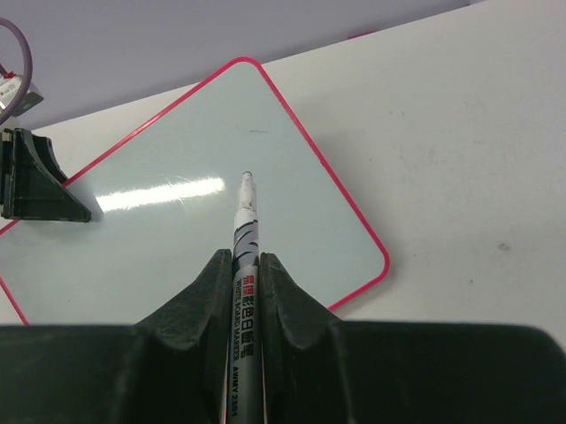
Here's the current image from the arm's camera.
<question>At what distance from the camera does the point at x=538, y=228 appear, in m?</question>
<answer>0.435 m</answer>
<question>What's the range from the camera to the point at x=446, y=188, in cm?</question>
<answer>48.6 cm</answer>
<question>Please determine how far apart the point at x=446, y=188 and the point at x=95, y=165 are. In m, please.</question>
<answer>0.428 m</answer>
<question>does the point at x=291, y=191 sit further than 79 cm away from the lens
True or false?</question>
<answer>false</answer>
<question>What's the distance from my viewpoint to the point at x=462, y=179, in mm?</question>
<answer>484 mm</answer>
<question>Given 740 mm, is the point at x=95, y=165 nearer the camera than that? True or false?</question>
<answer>true</answer>
